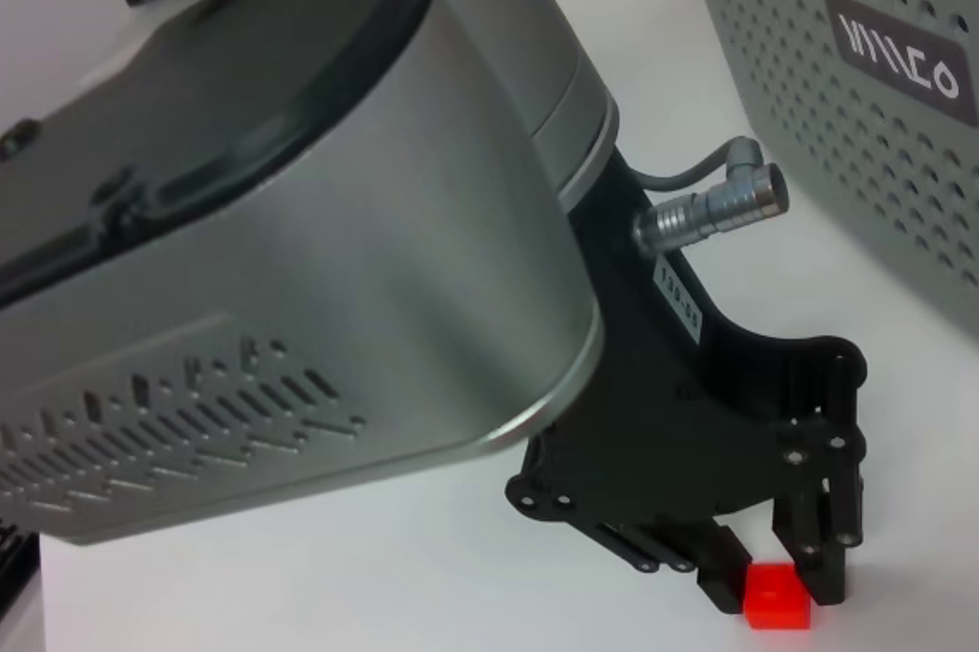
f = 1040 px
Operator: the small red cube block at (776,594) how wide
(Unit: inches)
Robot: 0.6
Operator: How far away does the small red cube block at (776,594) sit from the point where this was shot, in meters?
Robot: 0.280
